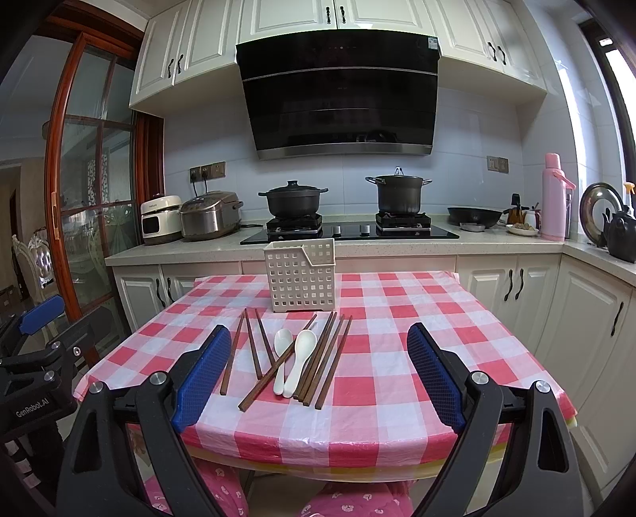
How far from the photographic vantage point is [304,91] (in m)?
0.920

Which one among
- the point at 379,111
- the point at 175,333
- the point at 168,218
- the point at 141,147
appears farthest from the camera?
the point at 141,147

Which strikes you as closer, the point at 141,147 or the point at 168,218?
the point at 168,218

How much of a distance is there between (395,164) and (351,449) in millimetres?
1307

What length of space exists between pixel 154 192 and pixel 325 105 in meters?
1.201

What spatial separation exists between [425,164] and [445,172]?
129 mm

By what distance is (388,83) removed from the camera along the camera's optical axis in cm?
85.9

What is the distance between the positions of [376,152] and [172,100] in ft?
3.980

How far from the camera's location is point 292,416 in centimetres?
26.1

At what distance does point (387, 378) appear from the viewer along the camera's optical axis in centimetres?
31.7

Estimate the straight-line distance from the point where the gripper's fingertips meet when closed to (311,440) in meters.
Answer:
0.189

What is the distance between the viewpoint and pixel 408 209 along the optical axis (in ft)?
3.058

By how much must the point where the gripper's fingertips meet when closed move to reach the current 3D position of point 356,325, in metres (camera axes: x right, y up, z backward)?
(0.073, -0.086, -0.345)

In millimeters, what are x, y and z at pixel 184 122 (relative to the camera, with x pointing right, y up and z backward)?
(-882, 915, -1230)

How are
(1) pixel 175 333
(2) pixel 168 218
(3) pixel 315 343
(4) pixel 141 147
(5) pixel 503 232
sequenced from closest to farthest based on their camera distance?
(3) pixel 315 343 → (1) pixel 175 333 → (5) pixel 503 232 → (2) pixel 168 218 → (4) pixel 141 147

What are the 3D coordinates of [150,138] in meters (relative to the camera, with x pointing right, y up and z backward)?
(-1.144, 0.844, -1.214)

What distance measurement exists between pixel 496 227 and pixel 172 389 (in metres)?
1.367

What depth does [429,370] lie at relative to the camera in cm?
8.7

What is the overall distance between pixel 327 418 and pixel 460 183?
140.3cm

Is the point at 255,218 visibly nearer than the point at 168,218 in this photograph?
No

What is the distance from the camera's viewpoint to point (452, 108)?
107.3 cm

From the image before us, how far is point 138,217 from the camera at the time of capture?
1264mm

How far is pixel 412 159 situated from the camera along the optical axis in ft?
3.940

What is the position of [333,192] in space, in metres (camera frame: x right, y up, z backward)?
(0.074, 0.384, -1.294)

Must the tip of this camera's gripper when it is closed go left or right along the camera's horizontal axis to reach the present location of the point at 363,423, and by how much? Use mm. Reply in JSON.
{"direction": "right", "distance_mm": 50}

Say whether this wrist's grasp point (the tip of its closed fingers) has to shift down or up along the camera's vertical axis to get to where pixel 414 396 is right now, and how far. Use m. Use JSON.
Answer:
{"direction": "down", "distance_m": 0.140}

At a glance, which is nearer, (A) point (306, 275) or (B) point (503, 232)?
(A) point (306, 275)
